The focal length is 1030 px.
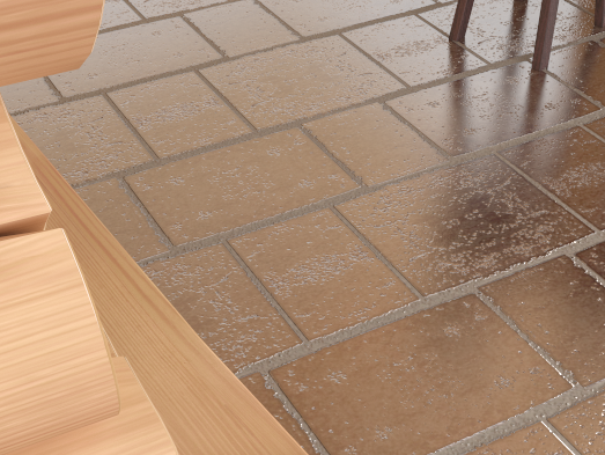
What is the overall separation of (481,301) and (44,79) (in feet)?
5.13

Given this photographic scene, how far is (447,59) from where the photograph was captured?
10.6 ft

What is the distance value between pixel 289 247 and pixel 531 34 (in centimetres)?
138

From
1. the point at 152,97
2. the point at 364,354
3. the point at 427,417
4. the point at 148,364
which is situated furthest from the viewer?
the point at 152,97

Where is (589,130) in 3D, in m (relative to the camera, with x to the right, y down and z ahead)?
(0.80, -0.27, 2.91)

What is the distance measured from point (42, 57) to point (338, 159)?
7.10 ft

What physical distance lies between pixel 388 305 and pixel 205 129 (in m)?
0.88

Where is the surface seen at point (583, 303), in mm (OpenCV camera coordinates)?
(627, 171, 2314)

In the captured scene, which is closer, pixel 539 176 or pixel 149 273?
pixel 149 273

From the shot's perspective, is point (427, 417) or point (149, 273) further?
point (149, 273)

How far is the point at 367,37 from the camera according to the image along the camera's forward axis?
11.0 feet

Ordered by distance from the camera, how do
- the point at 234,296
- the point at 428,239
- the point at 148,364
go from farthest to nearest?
the point at 428,239
the point at 234,296
the point at 148,364

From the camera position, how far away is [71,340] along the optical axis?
72 cm

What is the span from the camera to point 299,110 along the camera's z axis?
298 centimetres

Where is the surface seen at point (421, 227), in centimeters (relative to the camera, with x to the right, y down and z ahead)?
(29, 0, 254)

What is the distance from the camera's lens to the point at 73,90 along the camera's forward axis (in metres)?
3.06

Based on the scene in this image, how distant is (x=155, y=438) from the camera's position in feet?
2.80

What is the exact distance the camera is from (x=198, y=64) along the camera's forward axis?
321 cm

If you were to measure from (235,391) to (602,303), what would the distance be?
3.09 feet

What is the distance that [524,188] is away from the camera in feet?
8.78

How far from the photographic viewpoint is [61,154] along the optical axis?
2783 mm

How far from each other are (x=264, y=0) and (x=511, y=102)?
1020 millimetres

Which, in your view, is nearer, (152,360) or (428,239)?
(152,360)
